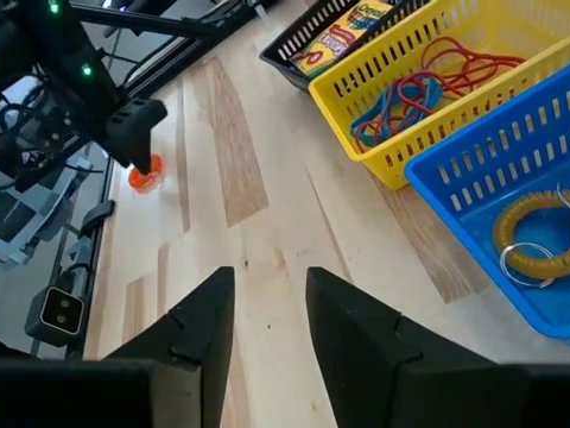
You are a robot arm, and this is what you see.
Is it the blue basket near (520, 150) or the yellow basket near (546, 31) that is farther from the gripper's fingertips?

yellow basket

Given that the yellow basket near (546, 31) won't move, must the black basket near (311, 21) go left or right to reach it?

right

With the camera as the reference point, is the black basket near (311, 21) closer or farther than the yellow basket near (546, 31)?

farther

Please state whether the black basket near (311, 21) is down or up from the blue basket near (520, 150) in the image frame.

up

